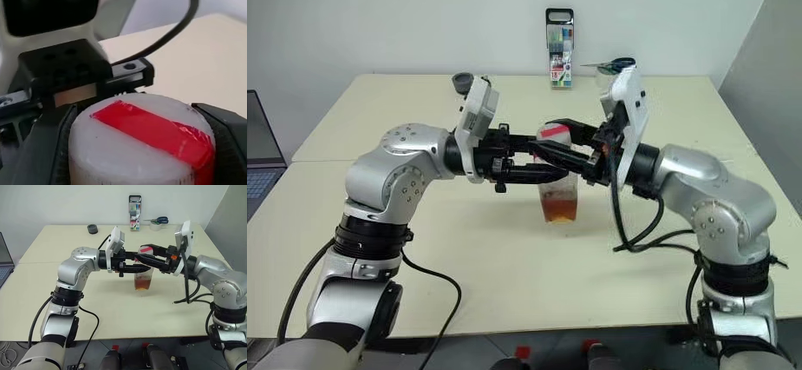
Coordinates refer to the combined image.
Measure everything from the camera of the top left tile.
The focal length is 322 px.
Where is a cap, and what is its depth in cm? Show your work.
Pixel: (142, 164)
Opposite edges: (70, 170), (211, 170)
Size in the image = 211 - 70 = 141 px
True size ≈ 3.4 cm
Distance = focal length * true size / size in the image = 322 * 3.4 / 141 = 7.8 cm
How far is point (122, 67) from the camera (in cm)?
13.8
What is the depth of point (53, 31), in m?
0.141
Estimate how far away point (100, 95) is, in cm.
13.5
